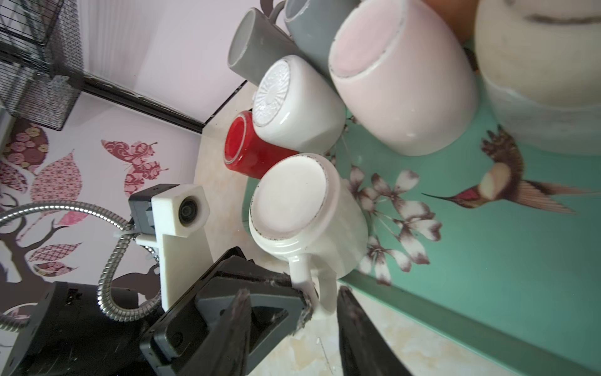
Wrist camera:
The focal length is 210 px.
* **3D distance between the spot at (380, 161) and the spot at (107, 71) (cm):** 79.3
* **camera-to-spot at (70, 61) distance (cm):** 51.2
* **camera range to the spot at (380, 161) (cm):** 22.0
* **the spot at (194, 264) camera distance (cm):** 17.3
